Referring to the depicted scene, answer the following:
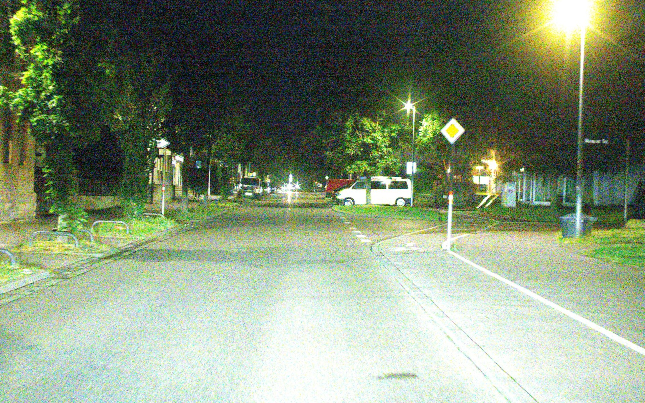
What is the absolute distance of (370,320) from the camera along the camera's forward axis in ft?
42.6

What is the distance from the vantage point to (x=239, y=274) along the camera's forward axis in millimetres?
19265

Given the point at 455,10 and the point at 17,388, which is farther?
the point at 455,10

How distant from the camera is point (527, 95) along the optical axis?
5008cm

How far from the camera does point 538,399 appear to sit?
8150 millimetres

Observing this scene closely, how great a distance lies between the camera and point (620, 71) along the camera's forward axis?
48102mm

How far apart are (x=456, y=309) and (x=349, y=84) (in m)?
59.9

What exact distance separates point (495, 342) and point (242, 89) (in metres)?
38.0

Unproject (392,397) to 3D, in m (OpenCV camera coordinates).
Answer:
(0.52, 1.44, 8.36)

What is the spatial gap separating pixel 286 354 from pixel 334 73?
61496 millimetres

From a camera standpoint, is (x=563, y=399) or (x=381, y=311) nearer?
(x=563, y=399)

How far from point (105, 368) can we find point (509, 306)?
6457 millimetres

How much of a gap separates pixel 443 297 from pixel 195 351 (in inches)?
224

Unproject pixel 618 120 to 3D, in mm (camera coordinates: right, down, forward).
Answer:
(12730, -3268, 49190)

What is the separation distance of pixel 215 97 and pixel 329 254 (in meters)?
23.5

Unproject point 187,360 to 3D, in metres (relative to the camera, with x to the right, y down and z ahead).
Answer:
(-1.15, 1.39, 9.93)

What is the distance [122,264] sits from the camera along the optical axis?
21275mm

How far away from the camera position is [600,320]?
42.6 ft

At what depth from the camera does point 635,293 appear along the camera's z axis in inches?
643

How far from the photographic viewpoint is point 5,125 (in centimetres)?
3338

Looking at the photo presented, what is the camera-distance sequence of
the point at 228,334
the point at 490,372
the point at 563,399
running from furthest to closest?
the point at 228,334 → the point at 490,372 → the point at 563,399

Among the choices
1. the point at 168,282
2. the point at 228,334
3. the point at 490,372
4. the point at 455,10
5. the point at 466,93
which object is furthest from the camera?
the point at 455,10

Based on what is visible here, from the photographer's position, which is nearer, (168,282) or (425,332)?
(425,332)
